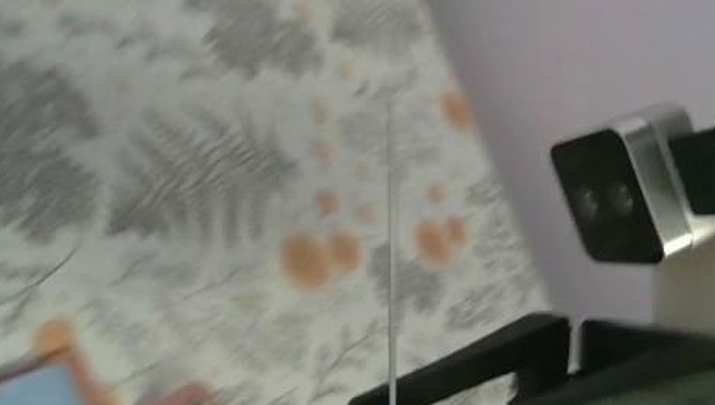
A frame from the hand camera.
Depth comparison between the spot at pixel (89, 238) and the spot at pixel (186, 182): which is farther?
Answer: The spot at pixel (186, 182).
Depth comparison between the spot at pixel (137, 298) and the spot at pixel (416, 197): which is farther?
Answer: The spot at pixel (416, 197).
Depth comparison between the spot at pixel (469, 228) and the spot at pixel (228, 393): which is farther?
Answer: The spot at pixel (469, 228).
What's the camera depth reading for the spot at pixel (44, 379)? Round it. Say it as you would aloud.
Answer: Thirty-one centimetres.
